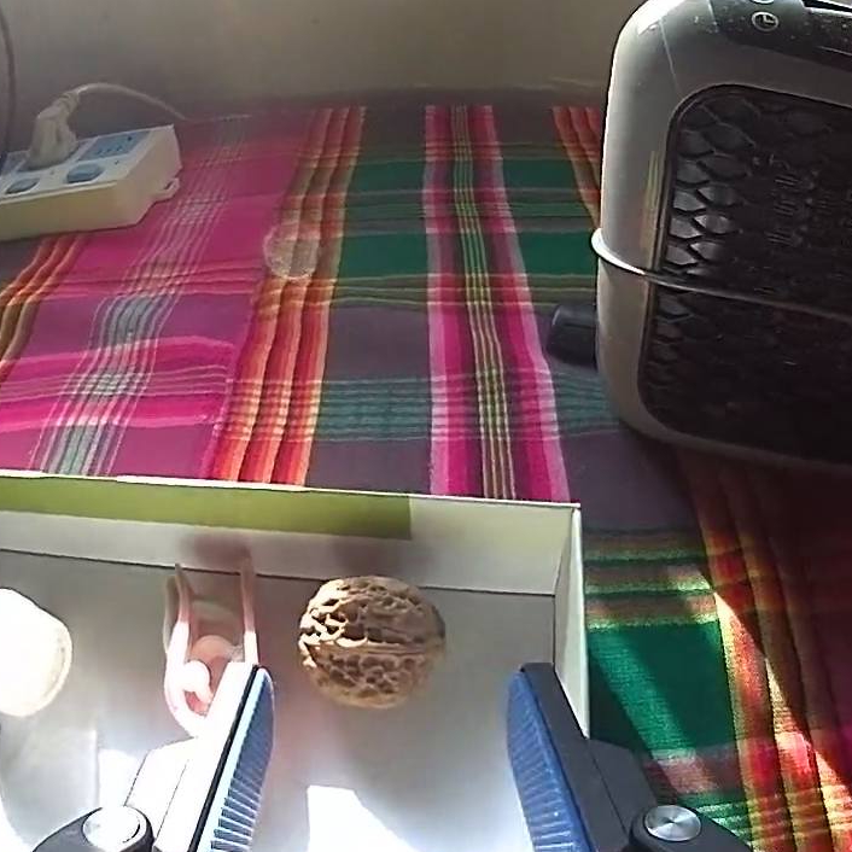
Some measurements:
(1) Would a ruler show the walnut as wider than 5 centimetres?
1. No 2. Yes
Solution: 1
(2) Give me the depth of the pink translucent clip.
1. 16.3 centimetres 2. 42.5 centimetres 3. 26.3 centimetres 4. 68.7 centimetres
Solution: 1
